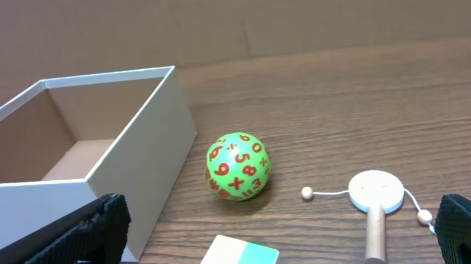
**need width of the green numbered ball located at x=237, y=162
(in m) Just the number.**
0.063

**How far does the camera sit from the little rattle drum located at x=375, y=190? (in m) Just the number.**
0.304

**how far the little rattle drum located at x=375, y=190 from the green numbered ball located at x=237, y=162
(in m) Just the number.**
0.132

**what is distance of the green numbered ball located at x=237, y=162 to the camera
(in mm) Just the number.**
296

